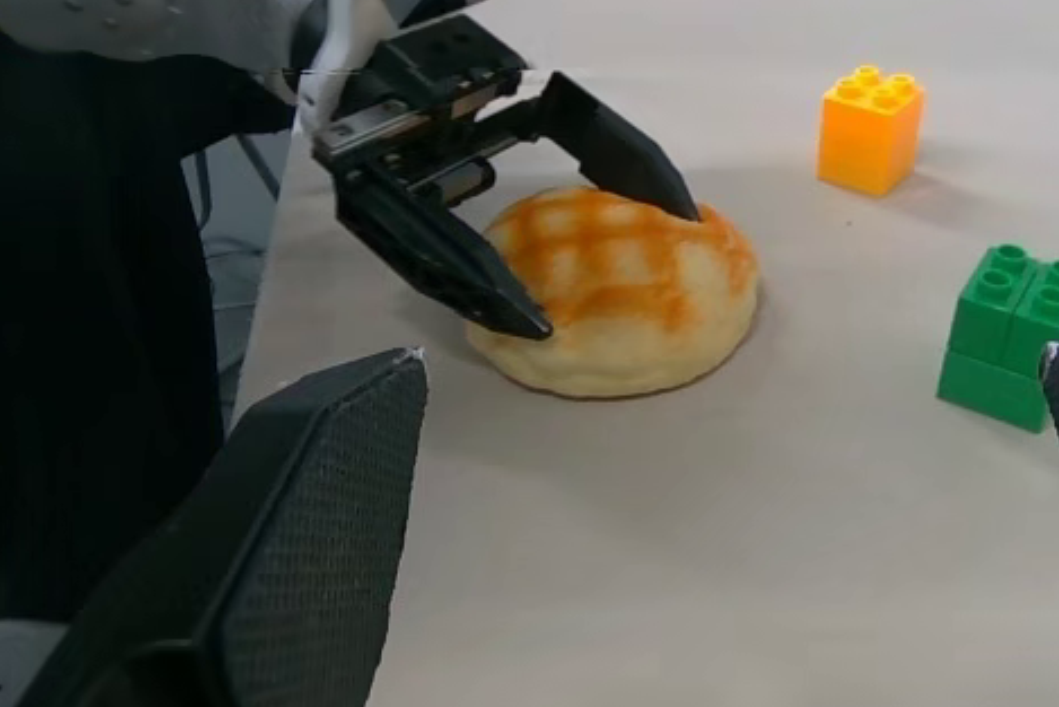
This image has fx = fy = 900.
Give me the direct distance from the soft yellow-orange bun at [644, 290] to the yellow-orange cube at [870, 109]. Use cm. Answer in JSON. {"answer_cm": 13.7}
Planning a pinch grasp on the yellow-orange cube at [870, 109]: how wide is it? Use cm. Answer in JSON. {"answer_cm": 4.0}
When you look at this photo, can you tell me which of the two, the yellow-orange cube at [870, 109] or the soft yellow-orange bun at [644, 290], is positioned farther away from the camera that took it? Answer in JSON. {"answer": "yellow-orange cube"}
